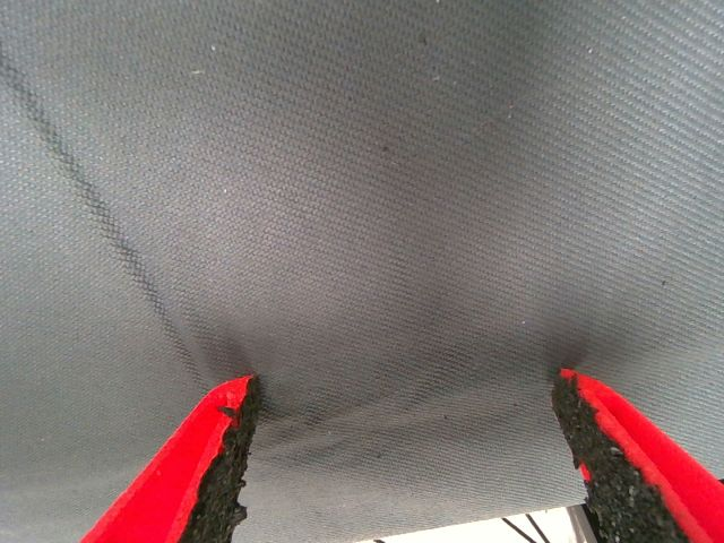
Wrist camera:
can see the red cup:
No
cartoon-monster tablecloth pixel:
No cartoon-monster tablecloth in view
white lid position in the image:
Not in this picture
